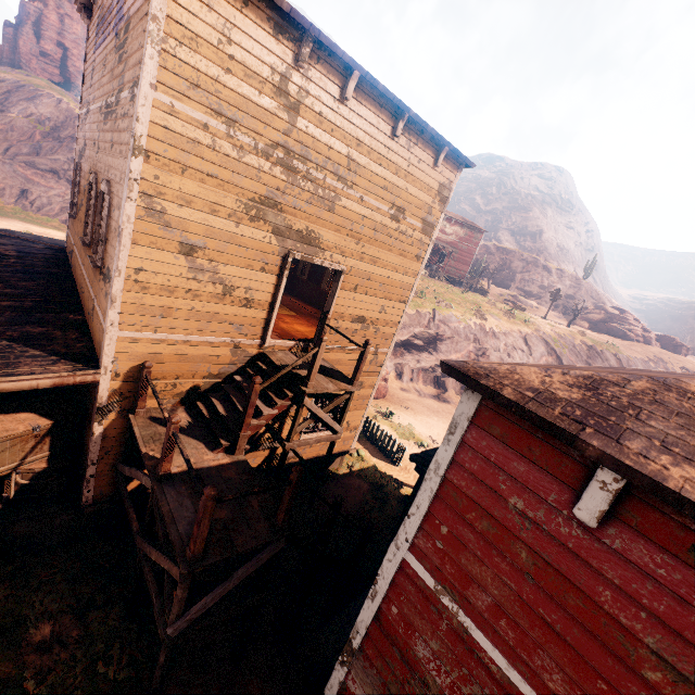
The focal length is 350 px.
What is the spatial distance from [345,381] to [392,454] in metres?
8.31

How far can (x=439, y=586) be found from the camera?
136 inches

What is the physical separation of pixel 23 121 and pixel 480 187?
240 feet

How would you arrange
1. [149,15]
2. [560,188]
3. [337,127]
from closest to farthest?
1. [149,15]
2. [337,127]
3. [560,188]

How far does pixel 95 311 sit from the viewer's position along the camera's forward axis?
7.41 m

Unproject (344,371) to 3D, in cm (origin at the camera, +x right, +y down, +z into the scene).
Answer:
(-8, 76, 1082)

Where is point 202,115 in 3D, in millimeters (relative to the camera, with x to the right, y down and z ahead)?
(-2430, -3886, 5824)

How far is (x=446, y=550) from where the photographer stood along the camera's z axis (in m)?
3.42

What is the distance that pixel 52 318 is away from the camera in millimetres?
7957

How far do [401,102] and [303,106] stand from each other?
242 cm

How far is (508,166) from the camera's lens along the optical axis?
77000mm

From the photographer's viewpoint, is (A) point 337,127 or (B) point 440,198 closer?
(A) point 337,127

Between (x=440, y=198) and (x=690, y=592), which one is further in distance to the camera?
(x=440, y=198)

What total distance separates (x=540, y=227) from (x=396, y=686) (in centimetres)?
7471

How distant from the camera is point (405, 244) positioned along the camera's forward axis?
33.3 feet

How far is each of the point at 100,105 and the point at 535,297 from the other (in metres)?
55.6

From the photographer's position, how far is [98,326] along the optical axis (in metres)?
7.07

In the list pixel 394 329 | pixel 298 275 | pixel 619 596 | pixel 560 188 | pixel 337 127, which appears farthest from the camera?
pixel 560 188

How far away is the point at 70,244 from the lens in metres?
12.2

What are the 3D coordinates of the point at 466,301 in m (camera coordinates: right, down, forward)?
(11.16, -4.33, 32.62)

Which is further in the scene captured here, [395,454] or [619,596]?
[395,454]

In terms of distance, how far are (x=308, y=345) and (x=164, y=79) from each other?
6.04 metres

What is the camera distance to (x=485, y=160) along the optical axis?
79938mm
